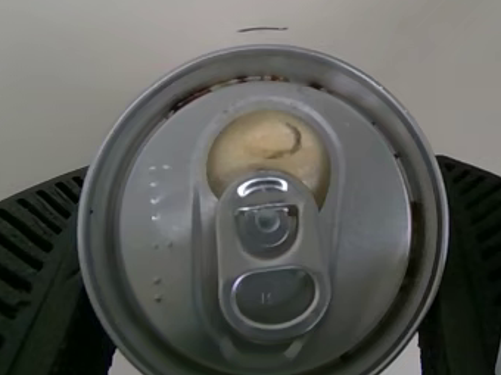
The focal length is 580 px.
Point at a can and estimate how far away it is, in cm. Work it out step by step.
Position in the image: (265, 287)
Endpoints: (131, 362), (394, 100)
Apparent span = sqrt((394 - 131)^2 + (362 - 100)^2) = 371 px
Physical span: about 6.0 cm
Depth = focal length * physical span / apparent span = 580 * 6.0 / 371 = 9.4 cm
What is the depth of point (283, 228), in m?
0.092
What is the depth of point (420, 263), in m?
0.095
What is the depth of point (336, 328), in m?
0.092
